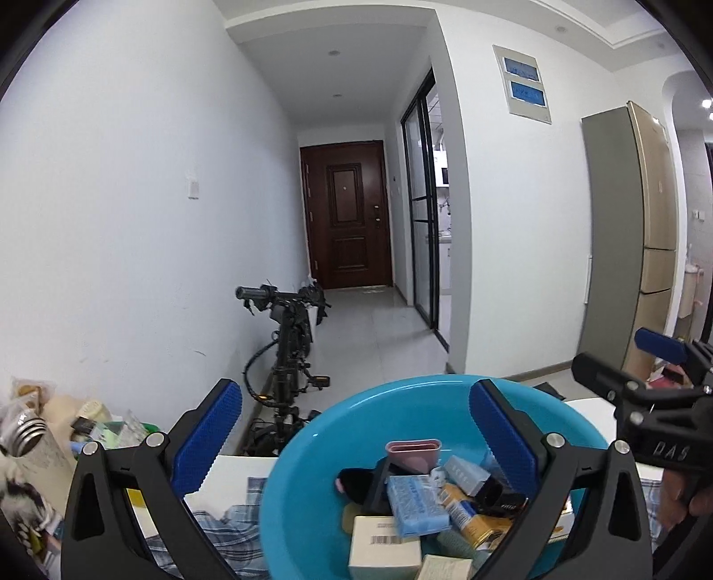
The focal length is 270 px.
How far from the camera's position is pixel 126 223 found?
56.2 centimetres

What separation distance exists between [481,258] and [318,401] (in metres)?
1.250

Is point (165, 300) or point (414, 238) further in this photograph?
point (414, 238)

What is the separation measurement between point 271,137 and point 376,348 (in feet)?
6.903

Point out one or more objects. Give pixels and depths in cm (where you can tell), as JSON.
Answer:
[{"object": "white tabletop", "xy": [232, 473], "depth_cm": 30.1}, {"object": "blue checked cloth", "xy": [223, 527]}, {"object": "light blue tissue pack", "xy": [417, 507], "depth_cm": 17.7}, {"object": "barcode", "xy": [383, 540]}, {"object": "blue basin", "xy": [312, 482], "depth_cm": 23.0}]

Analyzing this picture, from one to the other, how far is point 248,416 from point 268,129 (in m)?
2.239

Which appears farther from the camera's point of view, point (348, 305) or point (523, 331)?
point (348, 305)

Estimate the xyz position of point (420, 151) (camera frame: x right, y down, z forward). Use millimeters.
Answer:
(583, -1365, 2185)

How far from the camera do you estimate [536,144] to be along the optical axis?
42.89 inches

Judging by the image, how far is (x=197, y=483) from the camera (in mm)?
62

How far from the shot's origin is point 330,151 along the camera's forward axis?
3.470m

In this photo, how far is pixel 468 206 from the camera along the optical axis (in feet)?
4.069

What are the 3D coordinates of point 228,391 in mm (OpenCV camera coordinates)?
(-50, 35, 95)

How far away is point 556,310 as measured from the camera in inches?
54.26

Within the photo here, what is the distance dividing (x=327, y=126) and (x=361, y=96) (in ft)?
3.419

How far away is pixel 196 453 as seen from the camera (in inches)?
2.62

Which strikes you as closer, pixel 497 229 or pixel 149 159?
pixel 149 159

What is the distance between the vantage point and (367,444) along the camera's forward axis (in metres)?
0.300
